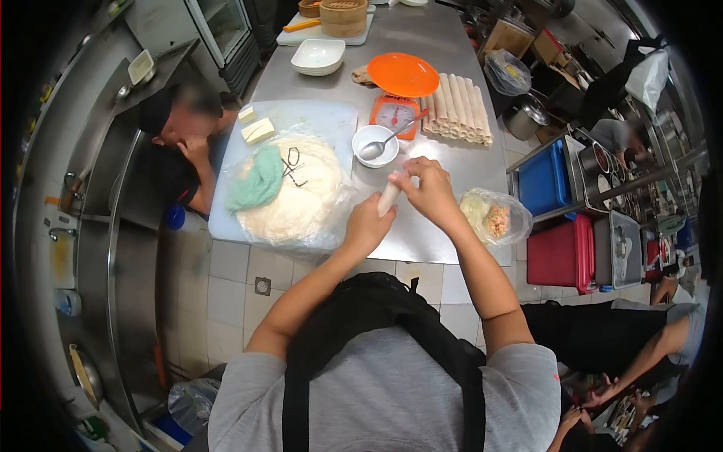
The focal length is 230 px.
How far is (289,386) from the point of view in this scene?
19.6 centimetres

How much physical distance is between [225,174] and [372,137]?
1.214ft

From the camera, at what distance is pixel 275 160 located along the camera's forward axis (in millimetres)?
489

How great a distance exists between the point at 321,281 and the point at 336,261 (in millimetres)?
39

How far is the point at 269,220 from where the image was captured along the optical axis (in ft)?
1.543

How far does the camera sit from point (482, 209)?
1.651 feet

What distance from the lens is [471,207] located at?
51.5cm

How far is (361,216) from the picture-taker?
1.249ft

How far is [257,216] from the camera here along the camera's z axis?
47.0 cm

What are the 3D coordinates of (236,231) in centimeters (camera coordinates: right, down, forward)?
(-29.5, 1.2, 47.2)

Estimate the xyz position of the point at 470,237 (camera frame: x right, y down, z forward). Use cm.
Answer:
(15.2, 1.6, 31.1)

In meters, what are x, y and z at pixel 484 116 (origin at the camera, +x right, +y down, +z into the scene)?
(0.345, -0.319, 0.550)

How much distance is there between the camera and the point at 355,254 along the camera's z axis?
1.149 feet

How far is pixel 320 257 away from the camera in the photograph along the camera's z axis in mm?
506

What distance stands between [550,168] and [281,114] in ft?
4.484

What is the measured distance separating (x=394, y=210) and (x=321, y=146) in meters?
0.244

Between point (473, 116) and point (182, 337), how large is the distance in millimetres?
1996

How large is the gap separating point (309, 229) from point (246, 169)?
0.701ft
